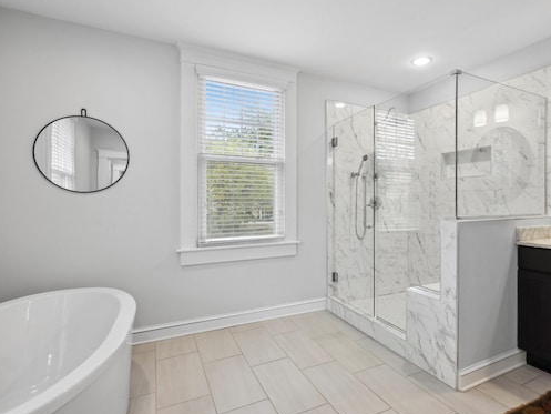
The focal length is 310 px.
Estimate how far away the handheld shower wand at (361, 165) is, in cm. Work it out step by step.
Edges: (368, 154), (352, 178)
Actual size ≈ 28.8 cm
Size in pixels = √((368 − 352)² + (178 − 154)²) = 29 px
Distance from the camera = focal length × actual size ÷ size in pixels = 310 × 28.8 ÷ 29 = 307.9 cm
